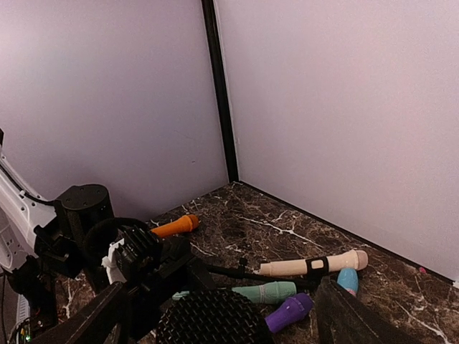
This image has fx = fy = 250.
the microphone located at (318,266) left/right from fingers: Right 19 centimeters
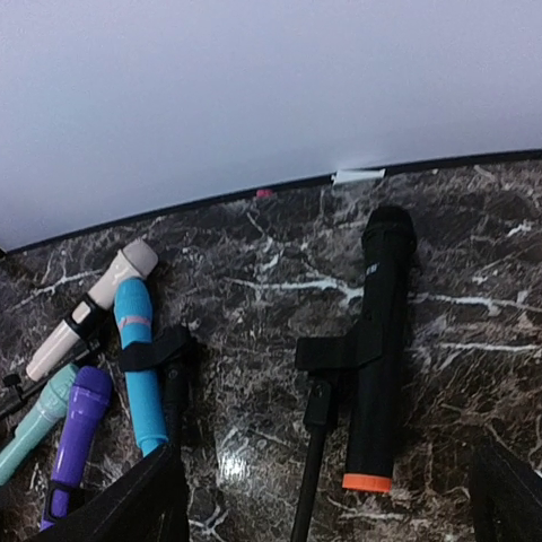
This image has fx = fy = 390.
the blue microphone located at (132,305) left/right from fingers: Left 21 centimeters
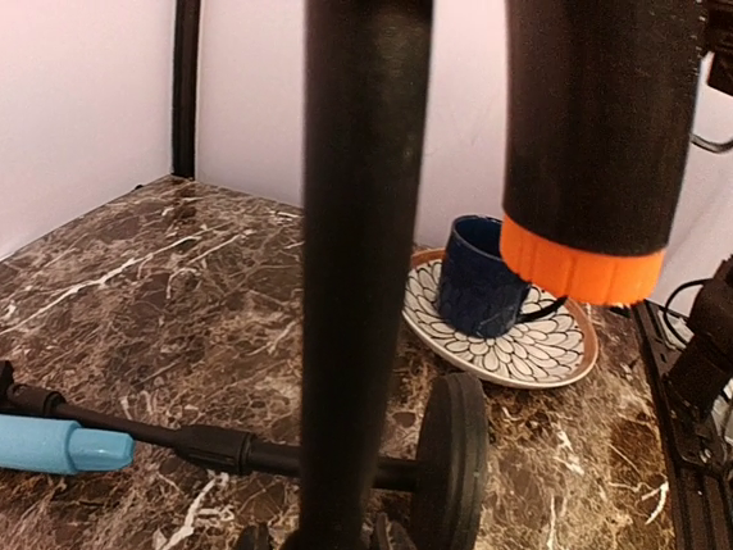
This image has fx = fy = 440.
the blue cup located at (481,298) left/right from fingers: Right 14 centimeters
